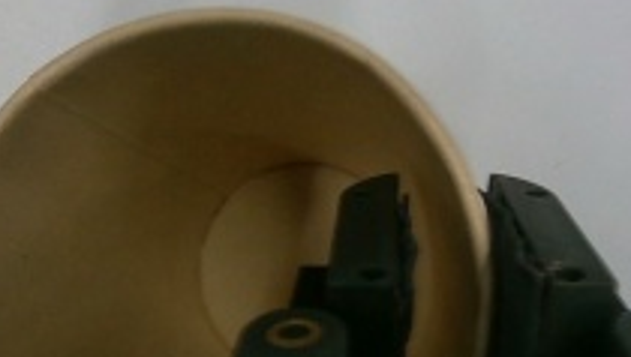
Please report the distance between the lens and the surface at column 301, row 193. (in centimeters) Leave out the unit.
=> 16.6
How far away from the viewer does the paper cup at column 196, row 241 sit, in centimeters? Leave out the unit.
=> 16.0
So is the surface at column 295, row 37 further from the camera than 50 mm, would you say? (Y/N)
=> Y
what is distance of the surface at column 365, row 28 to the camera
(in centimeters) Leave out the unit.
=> 17.3
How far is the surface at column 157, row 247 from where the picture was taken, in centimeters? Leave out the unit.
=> 13.4
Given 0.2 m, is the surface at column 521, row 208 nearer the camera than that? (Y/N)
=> Y
